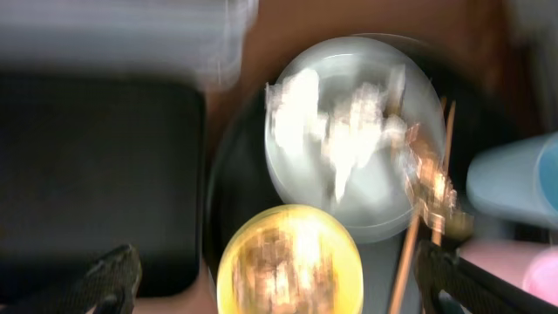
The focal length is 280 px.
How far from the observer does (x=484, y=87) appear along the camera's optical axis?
1.108 ft

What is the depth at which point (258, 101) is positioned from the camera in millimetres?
286

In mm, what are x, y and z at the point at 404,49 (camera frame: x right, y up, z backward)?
(133, 116, -301)

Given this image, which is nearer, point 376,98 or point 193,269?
point 193,269

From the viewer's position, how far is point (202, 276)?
26.6cm

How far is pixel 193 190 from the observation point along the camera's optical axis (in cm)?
26.9

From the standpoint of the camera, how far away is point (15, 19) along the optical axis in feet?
0.74

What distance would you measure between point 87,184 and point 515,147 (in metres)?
0.40

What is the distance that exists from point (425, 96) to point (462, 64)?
0.07 metres

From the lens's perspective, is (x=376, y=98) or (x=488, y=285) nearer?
(x=488, y=285)

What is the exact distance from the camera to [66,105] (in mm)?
260

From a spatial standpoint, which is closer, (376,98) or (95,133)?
(95,133)

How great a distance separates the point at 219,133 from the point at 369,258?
20.0cm

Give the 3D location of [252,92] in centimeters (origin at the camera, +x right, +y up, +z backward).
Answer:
(-2.8, 6.8, -29.2)

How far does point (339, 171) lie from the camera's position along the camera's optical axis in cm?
29.5

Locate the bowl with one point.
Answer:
(288, 261)

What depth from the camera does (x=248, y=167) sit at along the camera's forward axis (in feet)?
0.92

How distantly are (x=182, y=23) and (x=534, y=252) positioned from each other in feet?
1.22
